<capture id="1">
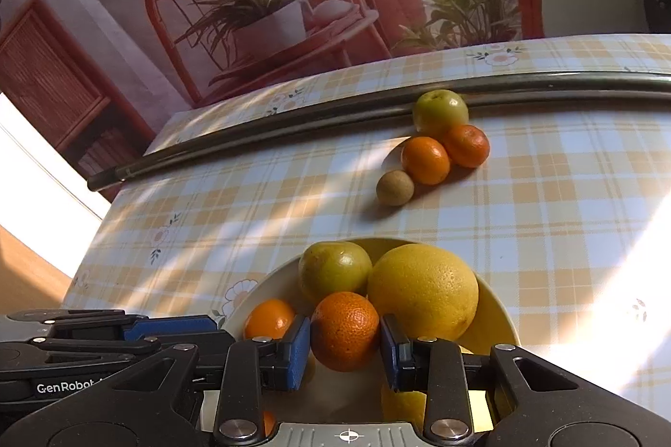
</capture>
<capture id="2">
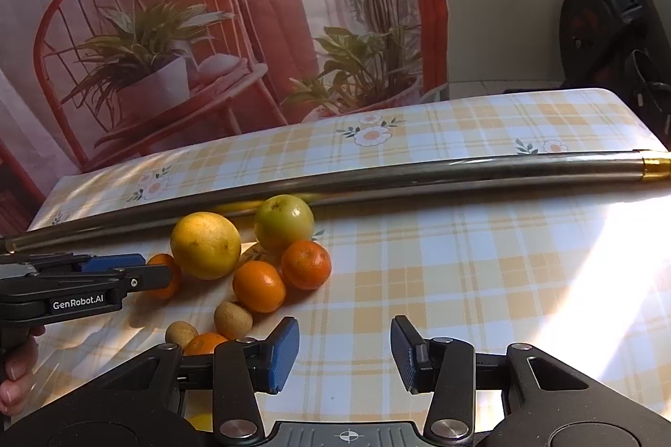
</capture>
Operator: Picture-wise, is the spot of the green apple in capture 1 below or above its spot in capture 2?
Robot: above
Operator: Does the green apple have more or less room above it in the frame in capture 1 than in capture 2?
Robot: less
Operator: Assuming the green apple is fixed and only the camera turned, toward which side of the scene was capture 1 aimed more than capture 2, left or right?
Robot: left
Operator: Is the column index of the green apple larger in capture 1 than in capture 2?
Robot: yes
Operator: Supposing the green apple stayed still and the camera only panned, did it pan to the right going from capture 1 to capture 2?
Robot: yes
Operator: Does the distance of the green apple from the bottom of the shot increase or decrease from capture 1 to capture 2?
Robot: decrease
